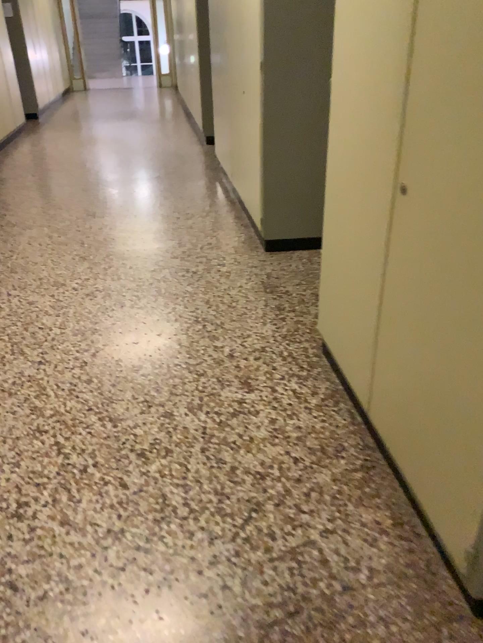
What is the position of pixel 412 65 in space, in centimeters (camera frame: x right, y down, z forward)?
(42, -62, 131)

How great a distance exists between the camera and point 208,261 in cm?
356

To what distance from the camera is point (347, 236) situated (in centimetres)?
193

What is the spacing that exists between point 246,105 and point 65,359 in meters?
2.15

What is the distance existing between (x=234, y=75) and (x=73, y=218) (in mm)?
1721

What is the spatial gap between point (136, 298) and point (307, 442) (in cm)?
151

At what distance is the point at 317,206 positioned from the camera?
3.44 m

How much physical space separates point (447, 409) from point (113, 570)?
1030 millimetres

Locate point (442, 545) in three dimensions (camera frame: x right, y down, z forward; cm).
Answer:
(52, 60, 138)

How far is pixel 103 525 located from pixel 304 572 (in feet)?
2.09

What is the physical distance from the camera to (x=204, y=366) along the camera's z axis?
2.44 meters

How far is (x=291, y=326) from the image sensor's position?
274 centimetres

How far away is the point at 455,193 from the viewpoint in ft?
3.86

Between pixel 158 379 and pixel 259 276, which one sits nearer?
pixel 158 379

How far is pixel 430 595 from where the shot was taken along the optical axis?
4.66ft

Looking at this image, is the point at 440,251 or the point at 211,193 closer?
the point at 440,251

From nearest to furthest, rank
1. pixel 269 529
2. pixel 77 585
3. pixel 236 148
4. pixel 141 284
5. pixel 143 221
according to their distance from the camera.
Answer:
pixel 77 585 < pixel 269 529 < pixel 141 284 < pixel 236 148 < pixel 143 221

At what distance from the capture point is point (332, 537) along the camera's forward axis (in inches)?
62.8

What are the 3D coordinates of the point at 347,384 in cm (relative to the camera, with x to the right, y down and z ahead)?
(43, 28, 214)

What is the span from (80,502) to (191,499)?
0.36 metres

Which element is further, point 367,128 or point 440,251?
point 367,128

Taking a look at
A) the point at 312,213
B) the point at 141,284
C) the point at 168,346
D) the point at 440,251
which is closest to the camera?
the point at 440,251

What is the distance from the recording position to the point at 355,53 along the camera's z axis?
5.50ft
